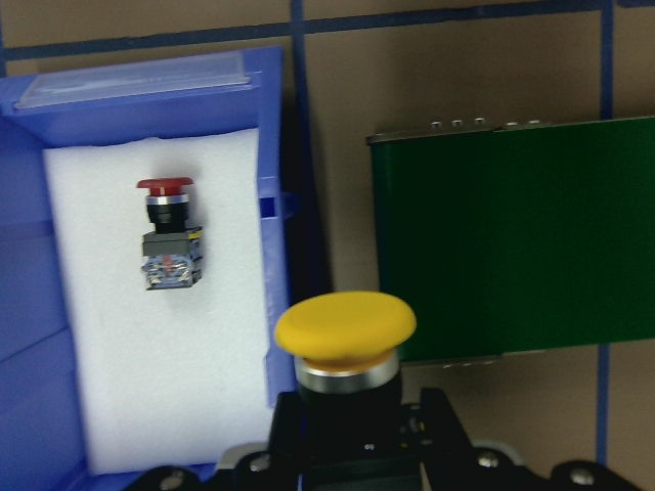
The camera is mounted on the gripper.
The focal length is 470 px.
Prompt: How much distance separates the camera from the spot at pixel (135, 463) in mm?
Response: 382 millimeters

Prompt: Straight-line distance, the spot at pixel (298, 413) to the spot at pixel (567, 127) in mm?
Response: 269 millimeters

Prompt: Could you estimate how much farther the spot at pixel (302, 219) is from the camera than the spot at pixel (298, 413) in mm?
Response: 248 millimeters

